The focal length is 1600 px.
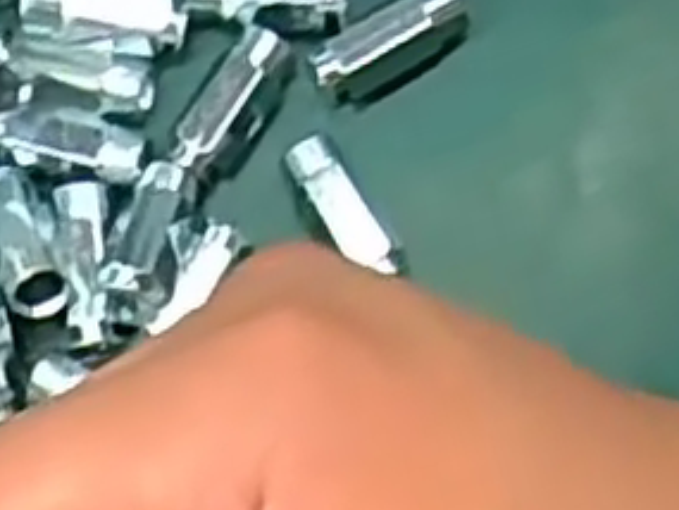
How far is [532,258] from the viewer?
0.27 metres

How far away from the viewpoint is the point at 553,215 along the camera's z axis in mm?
272

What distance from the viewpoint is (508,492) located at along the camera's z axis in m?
0.18

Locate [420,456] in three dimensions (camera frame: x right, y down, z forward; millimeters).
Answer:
(9, 22, 179)

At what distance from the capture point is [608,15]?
0.28 metres

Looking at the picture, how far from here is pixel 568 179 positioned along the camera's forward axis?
27.3 cm

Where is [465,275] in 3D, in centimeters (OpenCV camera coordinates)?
(2.1, 0.3, 27.1)

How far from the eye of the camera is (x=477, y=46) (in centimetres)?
27.8

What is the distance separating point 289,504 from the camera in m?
0.18

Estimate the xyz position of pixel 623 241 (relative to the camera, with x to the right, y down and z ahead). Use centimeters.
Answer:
(4.8, -0.2, 27.0)

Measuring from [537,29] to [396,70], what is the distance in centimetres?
2.7

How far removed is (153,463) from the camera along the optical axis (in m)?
0.18

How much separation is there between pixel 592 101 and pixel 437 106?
2.7cm

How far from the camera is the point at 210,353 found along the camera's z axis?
190 mm
